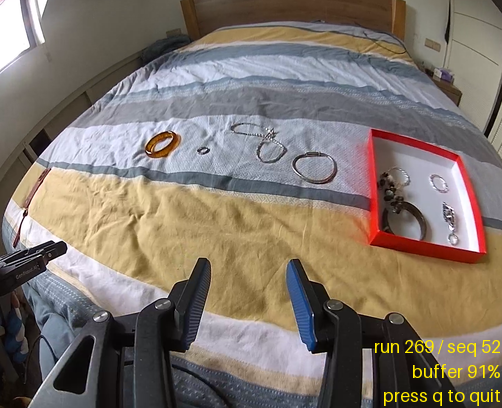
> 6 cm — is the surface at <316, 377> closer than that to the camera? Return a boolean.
False
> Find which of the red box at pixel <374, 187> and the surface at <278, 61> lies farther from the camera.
The surface at <278, 61>
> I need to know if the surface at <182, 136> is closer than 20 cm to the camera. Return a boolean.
False
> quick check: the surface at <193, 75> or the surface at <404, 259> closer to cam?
The surface at <404, 259>
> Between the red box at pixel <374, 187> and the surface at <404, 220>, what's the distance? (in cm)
7.0 cm
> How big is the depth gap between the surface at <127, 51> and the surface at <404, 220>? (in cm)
105.8 cm
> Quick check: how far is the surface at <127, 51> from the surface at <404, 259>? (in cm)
221.7 cm
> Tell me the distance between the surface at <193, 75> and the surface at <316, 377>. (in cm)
91.5 cm
